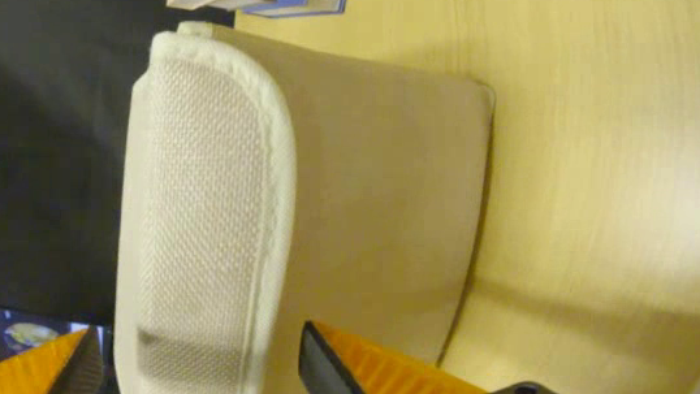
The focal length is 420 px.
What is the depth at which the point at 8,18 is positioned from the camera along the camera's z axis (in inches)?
24.32

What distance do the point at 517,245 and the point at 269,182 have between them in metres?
0.150

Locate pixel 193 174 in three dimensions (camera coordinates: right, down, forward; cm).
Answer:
(-4.5, -0.7, 11.4)

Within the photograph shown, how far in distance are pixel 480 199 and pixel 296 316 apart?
0.120 meters

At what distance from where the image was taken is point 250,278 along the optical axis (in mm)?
125

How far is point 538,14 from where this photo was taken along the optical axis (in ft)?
0.634

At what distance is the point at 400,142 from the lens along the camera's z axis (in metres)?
0.177

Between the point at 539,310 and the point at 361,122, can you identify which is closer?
the point at 361,122

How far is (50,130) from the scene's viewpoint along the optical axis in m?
0.771

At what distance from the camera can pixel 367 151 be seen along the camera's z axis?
16.5cm

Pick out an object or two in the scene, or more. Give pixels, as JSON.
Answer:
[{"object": "wooden table", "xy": [638, 59]}, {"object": "box", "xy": [299, 241]}]

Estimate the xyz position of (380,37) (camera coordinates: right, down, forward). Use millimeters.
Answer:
(31, -139, 306)

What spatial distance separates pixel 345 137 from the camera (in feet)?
0.517

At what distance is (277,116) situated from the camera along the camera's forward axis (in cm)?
11.6

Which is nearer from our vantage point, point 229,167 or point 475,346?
point 229,167

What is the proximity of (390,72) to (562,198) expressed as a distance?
0.111 meters

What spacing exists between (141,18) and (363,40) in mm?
708

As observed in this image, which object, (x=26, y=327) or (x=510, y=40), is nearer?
(x=510, y=40)
